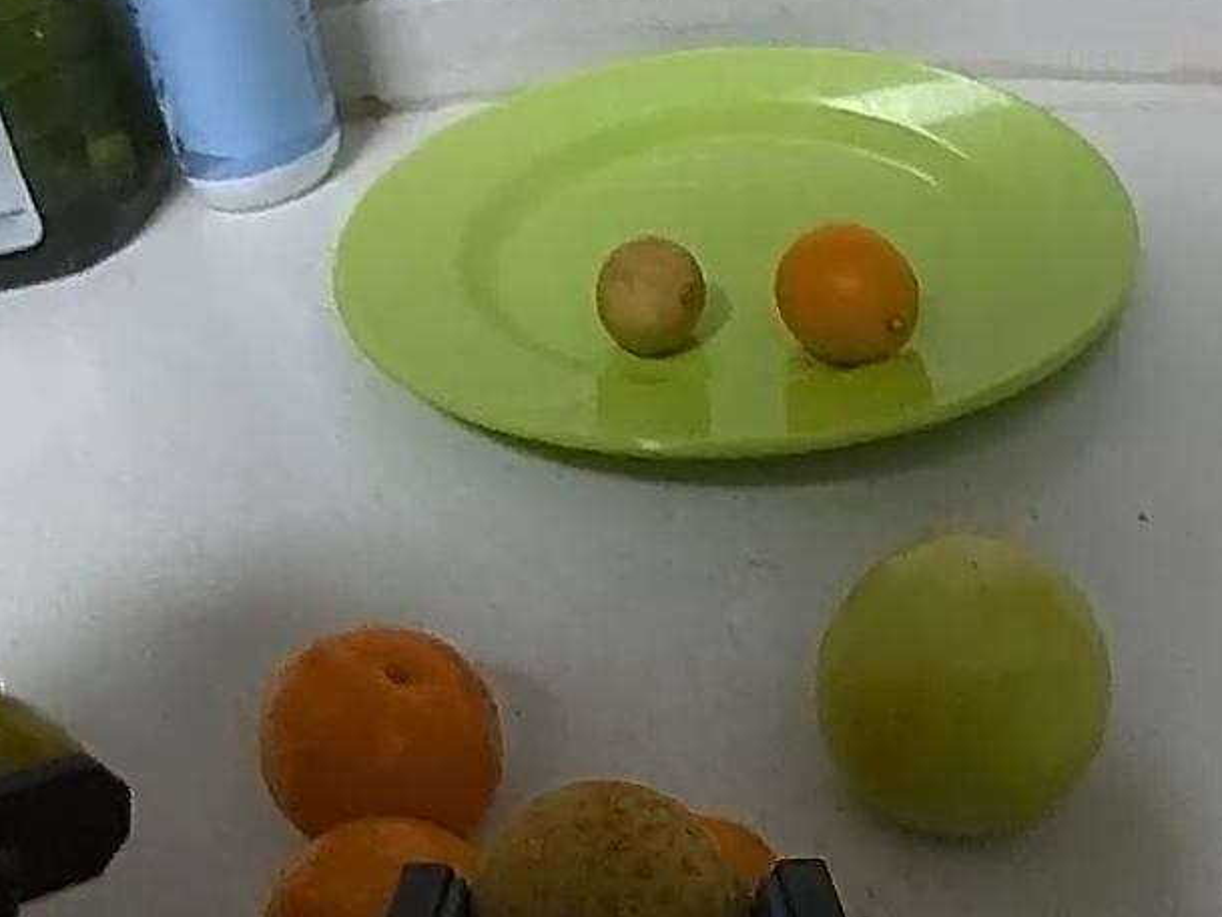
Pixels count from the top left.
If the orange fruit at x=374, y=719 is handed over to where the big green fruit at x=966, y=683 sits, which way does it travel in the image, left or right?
Right

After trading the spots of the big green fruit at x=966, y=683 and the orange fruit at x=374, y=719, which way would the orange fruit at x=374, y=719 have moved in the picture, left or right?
Right

